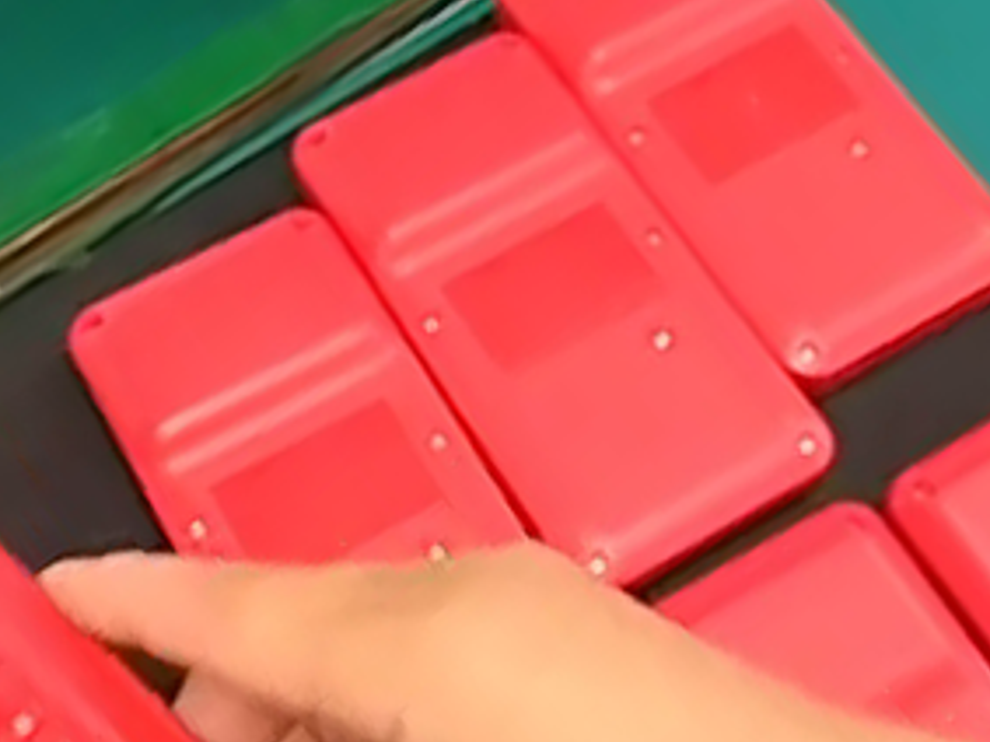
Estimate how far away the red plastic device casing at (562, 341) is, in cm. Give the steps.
Endpoints: (410, 74), (720, 536)
Physical span ≈ 11.6 cm
Span in the image = √((720 - 410)² + (536 - 74)²) = 556 px
Focal length ≈ 2070 px
Distance = focal length × physical span / span in the image = 2070 × 11.6 / 556 = 43.2 cm
